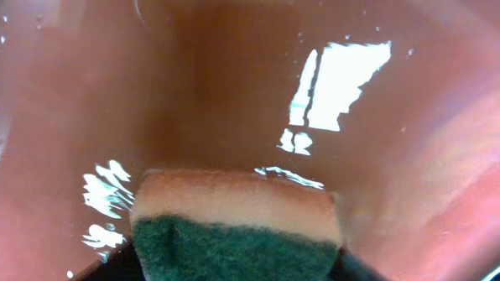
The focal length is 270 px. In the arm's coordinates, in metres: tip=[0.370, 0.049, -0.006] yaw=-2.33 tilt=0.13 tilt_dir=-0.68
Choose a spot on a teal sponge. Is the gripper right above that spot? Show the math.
Teal sponge: at (211, 262)
Going straight down, the gripper lands at: (229, 248)
Error right in the image ≈ -0.004 m
Error up in the image ≈ 0.014 m, after correcting for the viewing angle (in raw pixels, the point is below the landing spot)
Image right, in the arm's axes = (cos(yaw), sin(yaw)) = (cos(-2.33), sin(-2.33)) = (-0.688, -0.725)
Image up, in the arm's axes = (-sin(yaw), cos(yaw)) = (0.725, -0.688)
Move = error right · image right + error up · image up = -0.004 · (-0.688, -0.725) + 0.014 · (0.725, -0.688) = (0.013, -0.007) m
Target = tip + move = (0.370, 0.049) + (0.013, -0.007) = (0.383, 0.042) m
Length of the move = √(0.013² + (-0.007)²) = 0.015 m
Lined up (within 0.02 m)? 0.015 < 0.02, so yes
